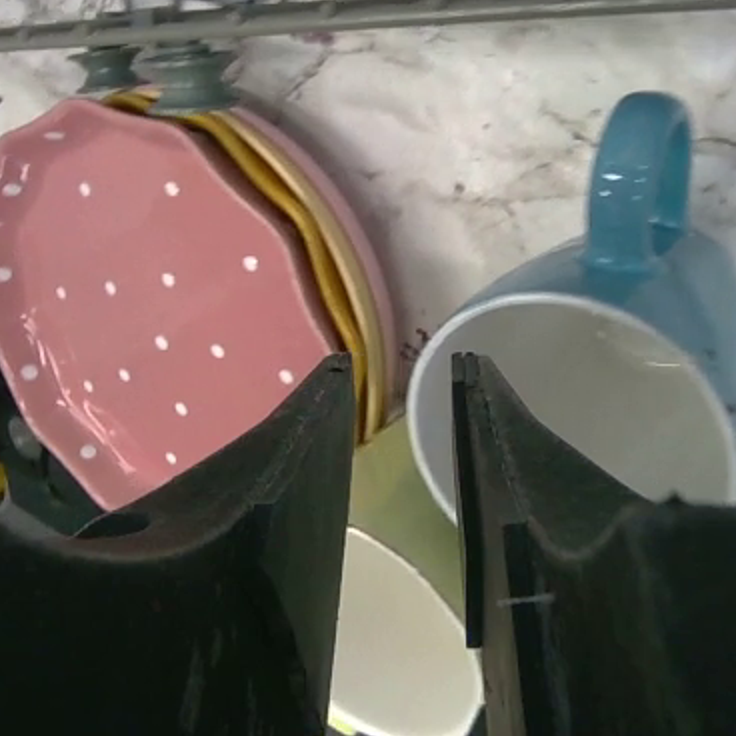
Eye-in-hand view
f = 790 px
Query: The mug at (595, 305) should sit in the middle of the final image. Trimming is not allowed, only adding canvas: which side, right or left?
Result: right
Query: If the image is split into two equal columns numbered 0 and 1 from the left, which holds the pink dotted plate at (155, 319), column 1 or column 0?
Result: column 0
